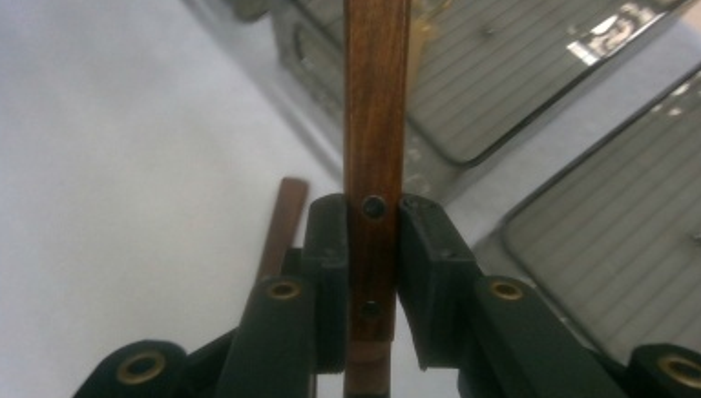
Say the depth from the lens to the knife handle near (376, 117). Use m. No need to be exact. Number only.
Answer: 0.08
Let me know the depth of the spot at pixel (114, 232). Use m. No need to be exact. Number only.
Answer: 0.22
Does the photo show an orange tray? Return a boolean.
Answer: false
